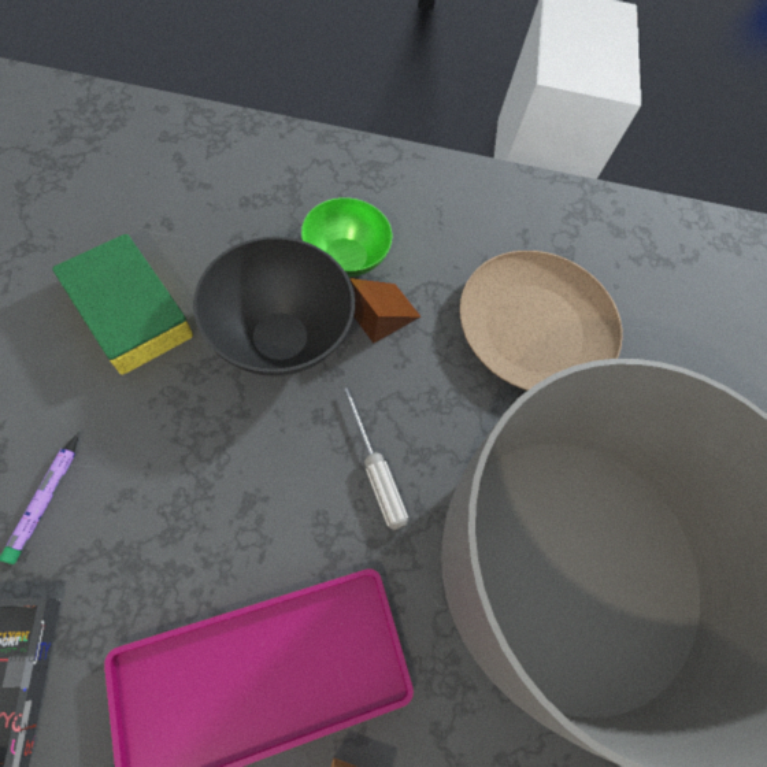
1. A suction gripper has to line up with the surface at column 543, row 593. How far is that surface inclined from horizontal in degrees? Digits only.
0
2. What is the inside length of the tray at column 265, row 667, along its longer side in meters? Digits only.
0.204
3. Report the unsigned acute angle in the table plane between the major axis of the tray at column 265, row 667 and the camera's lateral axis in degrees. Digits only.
17
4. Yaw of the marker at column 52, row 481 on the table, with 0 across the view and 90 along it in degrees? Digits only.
74
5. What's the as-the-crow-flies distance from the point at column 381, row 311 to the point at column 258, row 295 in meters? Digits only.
0.124
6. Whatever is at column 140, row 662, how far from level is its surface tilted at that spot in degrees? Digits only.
0
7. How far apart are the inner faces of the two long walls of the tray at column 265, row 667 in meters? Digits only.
0.093
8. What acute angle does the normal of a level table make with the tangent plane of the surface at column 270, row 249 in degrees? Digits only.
17
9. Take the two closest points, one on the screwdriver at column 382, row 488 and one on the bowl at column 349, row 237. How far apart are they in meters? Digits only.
0.115
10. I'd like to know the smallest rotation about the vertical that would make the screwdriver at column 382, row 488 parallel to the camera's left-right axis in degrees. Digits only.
69
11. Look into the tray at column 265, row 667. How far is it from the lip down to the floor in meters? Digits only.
0.011
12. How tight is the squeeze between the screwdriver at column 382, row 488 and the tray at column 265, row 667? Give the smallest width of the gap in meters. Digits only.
0.038
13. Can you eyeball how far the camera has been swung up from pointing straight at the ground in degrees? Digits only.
25
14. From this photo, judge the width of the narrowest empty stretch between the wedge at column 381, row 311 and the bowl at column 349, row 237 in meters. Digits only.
0.011
